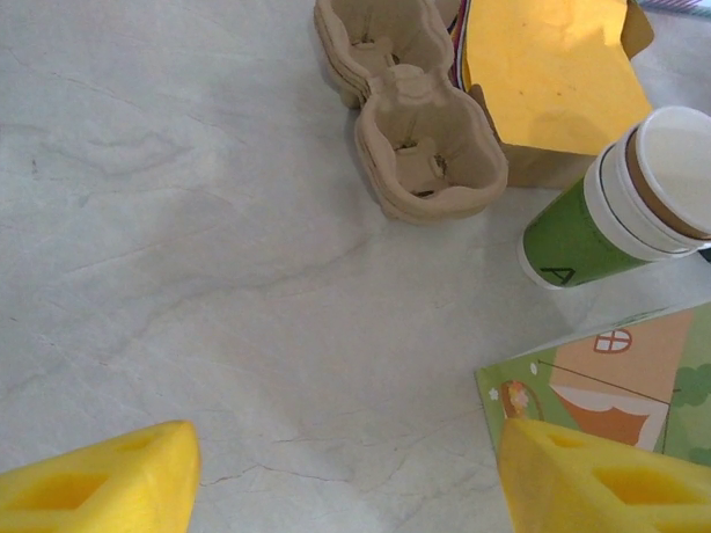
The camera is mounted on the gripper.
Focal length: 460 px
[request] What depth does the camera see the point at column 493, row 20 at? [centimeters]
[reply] 41.6
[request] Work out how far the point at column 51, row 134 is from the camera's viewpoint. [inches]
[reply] 12.5
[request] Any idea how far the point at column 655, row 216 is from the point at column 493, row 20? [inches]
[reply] 9.9
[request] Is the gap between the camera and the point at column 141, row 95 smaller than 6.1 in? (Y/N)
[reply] N.
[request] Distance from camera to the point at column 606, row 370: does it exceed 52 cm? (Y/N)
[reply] N.
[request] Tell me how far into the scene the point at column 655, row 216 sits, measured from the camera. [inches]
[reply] 10.4
